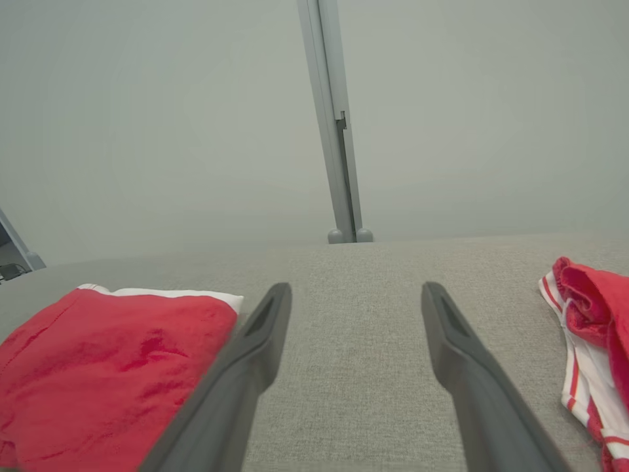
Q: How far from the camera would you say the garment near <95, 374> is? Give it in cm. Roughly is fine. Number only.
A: 24
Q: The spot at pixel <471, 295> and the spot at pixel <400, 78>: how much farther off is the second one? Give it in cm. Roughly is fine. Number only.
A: 33
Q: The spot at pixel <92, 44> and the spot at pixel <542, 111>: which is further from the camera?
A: spot at pixel <92, 44>
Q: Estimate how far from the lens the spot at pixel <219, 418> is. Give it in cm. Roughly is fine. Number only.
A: 6
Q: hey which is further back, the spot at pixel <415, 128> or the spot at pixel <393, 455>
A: spot at pixel <415, 128>
